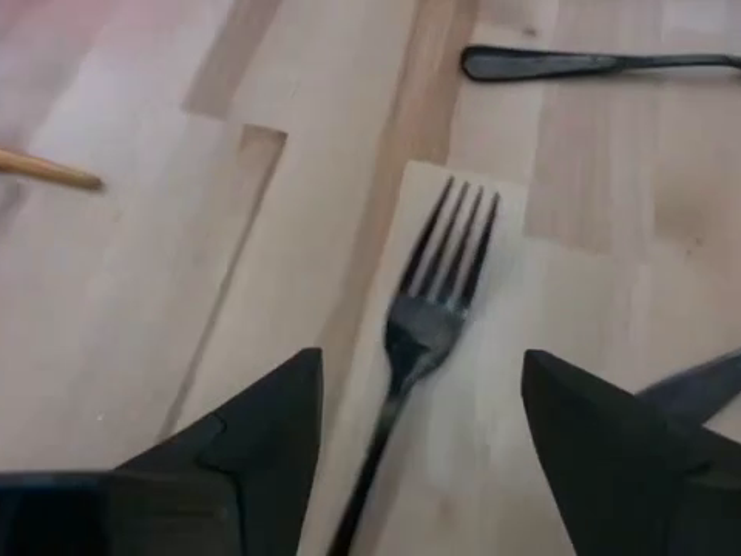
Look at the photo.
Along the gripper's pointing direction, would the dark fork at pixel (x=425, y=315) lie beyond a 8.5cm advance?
no
